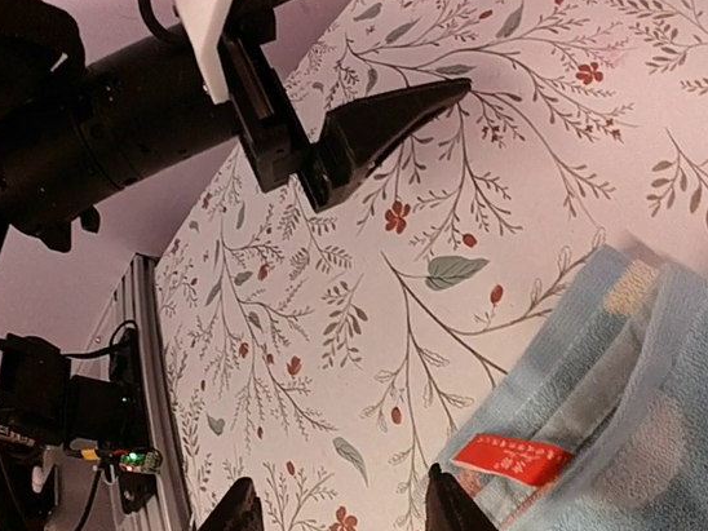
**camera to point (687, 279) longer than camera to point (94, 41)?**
no

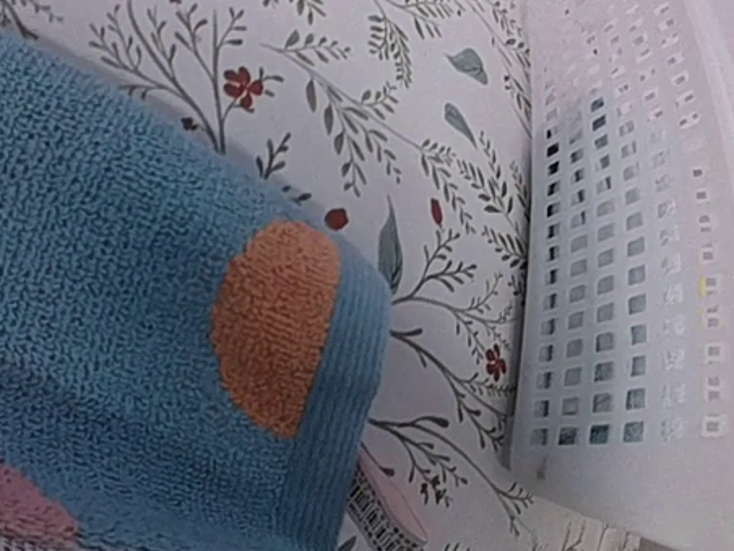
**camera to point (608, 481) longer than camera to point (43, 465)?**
yes

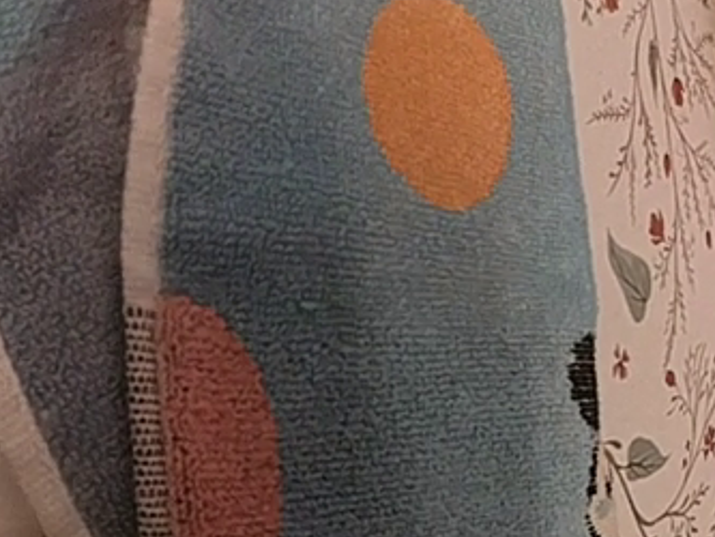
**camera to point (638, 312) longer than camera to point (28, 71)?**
yes

